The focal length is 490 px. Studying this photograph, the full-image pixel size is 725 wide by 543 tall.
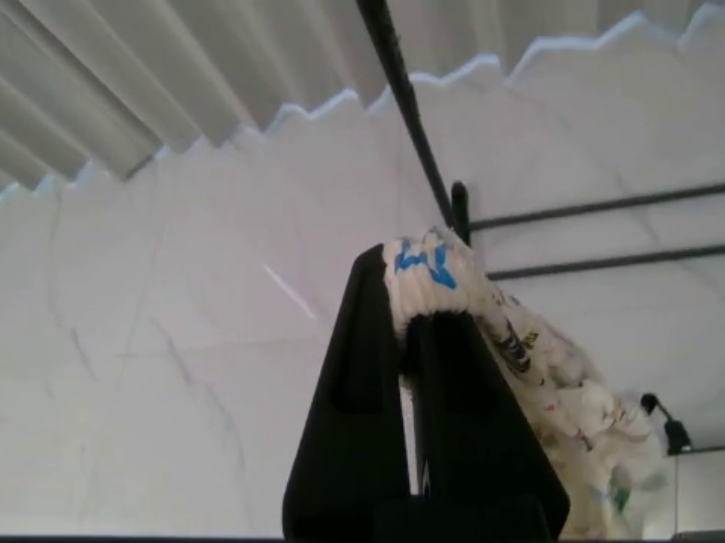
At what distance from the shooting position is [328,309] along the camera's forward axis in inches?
47.54

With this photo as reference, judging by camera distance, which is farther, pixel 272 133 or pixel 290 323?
pixel 272 133

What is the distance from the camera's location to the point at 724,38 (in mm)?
1203

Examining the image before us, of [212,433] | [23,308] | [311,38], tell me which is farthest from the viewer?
[23,308]

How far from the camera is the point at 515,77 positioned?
4.479 ft

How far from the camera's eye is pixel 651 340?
94.6cm

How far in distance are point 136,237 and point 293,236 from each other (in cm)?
58.3

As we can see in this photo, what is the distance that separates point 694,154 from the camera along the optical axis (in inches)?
42.95

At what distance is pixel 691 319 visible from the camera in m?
0.94

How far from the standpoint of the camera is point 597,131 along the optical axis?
1.20 m

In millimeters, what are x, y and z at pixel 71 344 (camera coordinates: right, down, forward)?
(-868, 220, 1435)

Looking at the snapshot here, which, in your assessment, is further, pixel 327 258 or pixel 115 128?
pixel 115 128

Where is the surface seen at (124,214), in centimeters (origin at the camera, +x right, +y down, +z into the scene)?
(-81.0, -19.3, 165.0)

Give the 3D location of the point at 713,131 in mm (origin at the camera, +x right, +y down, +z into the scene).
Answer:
(786, -313, 1103)

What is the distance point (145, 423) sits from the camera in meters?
1.21

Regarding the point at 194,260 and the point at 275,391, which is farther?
the point at 194,260

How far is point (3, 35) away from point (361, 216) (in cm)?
112.4

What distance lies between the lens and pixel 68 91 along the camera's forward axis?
149.8 cm

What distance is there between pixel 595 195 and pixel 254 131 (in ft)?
3.47

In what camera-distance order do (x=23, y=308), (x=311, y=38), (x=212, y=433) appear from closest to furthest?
(x=212, y=433), (x=311, y=38), (x=23, y=308)

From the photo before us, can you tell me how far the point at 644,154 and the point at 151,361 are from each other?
133.3 centimetres

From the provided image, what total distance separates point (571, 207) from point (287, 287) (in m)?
0.72

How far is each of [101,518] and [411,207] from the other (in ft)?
3.47
